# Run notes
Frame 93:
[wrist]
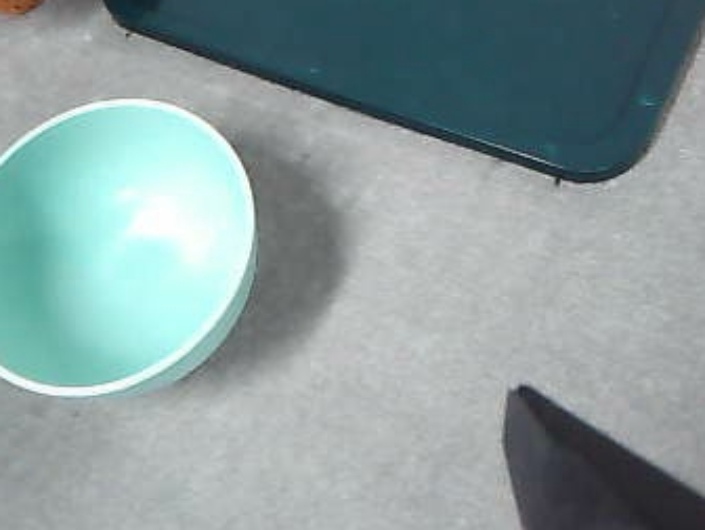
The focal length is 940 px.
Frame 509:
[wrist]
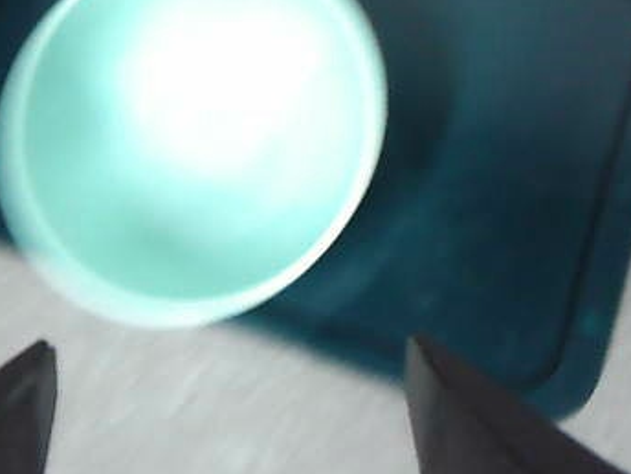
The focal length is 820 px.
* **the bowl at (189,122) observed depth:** 31 cm.
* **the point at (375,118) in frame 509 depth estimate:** 24 cm.
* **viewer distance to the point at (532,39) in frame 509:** 29 cm.
